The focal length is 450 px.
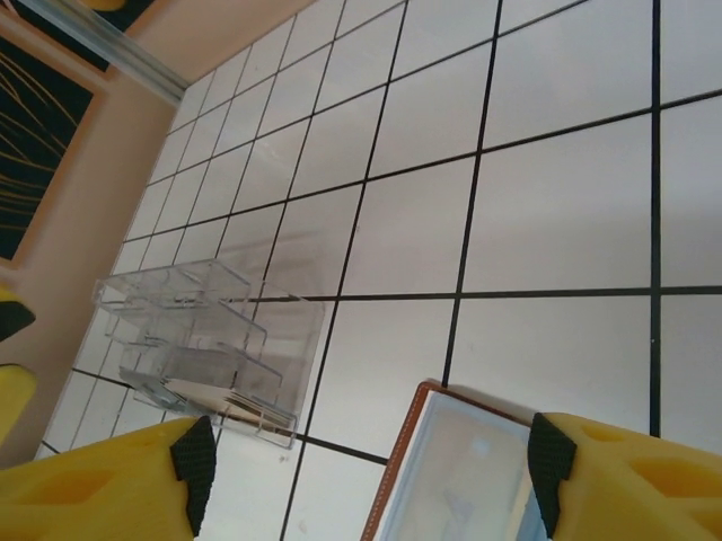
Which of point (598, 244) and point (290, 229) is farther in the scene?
point (290, 229)

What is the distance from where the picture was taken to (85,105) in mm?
731

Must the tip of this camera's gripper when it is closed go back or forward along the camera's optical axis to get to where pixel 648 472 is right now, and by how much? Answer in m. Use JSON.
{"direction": "back", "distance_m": 0.024}

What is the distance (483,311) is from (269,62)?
48.5 centimetres

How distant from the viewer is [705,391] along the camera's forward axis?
0.17 metres

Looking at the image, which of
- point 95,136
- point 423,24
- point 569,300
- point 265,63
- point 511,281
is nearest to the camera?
point 569,300

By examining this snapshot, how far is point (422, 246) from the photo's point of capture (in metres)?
0.29

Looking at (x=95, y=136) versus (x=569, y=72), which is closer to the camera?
(x=569, y=72)

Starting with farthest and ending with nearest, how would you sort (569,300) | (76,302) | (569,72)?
(76,302), (569,72), (569,300)

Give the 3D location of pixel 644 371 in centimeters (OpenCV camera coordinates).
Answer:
(12.1, 4.1, 18.8)

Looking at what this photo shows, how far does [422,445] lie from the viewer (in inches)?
9.09

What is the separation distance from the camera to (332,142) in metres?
0.41

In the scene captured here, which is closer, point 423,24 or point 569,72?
point 569,72

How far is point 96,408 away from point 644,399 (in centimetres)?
56.7

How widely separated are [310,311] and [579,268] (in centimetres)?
19.4

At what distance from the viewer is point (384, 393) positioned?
270mm

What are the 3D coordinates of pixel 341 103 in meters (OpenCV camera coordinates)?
(-0.019, -0.166, 0.429)

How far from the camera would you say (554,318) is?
0.22 meters

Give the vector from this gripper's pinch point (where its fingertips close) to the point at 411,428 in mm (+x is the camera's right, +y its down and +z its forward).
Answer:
(26, 51, 153)

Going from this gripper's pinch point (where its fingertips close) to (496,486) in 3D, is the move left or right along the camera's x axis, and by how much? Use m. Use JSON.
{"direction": "right", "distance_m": 0.059}

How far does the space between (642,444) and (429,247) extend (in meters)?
0.22

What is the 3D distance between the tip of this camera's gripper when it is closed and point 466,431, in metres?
0.14

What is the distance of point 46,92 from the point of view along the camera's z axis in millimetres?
693

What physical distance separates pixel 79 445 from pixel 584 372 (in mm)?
565

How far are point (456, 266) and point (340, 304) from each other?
0.10m

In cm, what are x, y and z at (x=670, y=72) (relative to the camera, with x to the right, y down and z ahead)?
(16.1, -10.5, 22.9)

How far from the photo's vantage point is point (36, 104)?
2.237 ft
